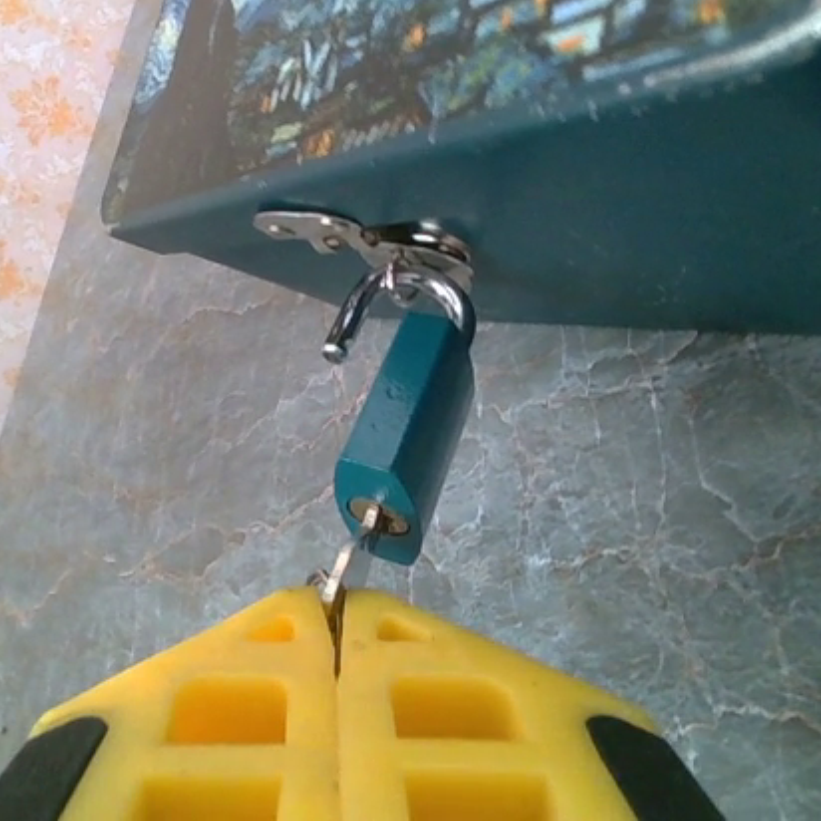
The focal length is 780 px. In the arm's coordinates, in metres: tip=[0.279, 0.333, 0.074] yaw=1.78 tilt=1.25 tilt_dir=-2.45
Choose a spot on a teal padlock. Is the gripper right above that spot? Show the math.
Teal padlock: pixel (407, 429)
Going straight down, the gripper lands at: (644, 669)
Offset right in the picture ≈ 0.014 m (measured in the arm's xy plane; from this camera angle, the point appears left of the landing spot)
Offset up in the picture ≈ 0.021 m
Picture right, in the arm's axes = (cos(yaw), sin(yaw)) = (cos(1.78), sin(1.78)) = (-0.208, 0.978)
Picture up, in the arm's axes = (-sin(yaw), cos(yaw)) = (-0.978, -0.208)
Move = offset right × picture right + offset up × picture up = 0.014 × (-0.208, 0.978) + 0.021 × (-0.978, -0.208) = (-0.023, 0.009) m
Goal = tip + move = (0.279, 0.333) + (-0.023, 0.009) = (0.256, 0.342) m
Distance to move = √((-0.023)² + 0.009²) = 0.025 m
Lined up (within 0.02 m)? 0.025 ≥ 0.02, so no
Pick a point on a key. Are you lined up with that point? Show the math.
Key: pixel (355, 552)
Going straight down, the gripper lands at: (644, 669)
Offset right in the picture ≈ 0.004 m
Offset up in the picture ≈ 0.007 m
Picture right, in the arm's axes = (cos(yaw), sin(yaw)) = (cos(1.78), sin(1.78)) = (-0.208, 0.978)
Picture up, in the arm's axes = (-sin(yaw), cos(yaw)) = (-0.978, -0.208)
Move = offset right × picture right + offset up × picture up = 0.004 × (-0.208, 0.978) + 0.007 × (-0.978, -0.208) = (-0.008, 0.002) m
Goal = tip + move = (0.279, 0.333) + (-0.008, 0.002) = (0.271, 0.335) m
Distance to move = √((-0.008)² + 0.002²) = 0.008 m
Lined up (within 0.02 m)? 0.008 < 0.02, so yes
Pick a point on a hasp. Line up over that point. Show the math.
Hasp: pixel (343, 234)
Going straight down, the gripper lands at: (644, 669)
Offset right in the picture ≈ 0.003 m
Offset up in the picture ≈ 0.057 m
Picture right, in the arm's axes = (cos(yaw), sin(yaw)) = (cos(1.78), sin(1.78)) = (-0.208, 0.978)
Picture up, in the arm's axes = (-sin(yaw), cos(yaw)) = (-0.978, -0.208)
Move = offset right × picture right + offset up × picture up = 0.003 × (-0.208, 0.978) + 0.057 × (-0.978, -0.208) = (-0.056, -0.009) m
Goal = tip + move = (0.279, 0.333) + (-0.056, -0.009) = (0.223, 0.324) m
Distance to move = √((-0.056)² + (-0.009)²) = 0.057 m
Lined up to begin with (within 0.02 m)? 0.057 ≥ 0.02, so no
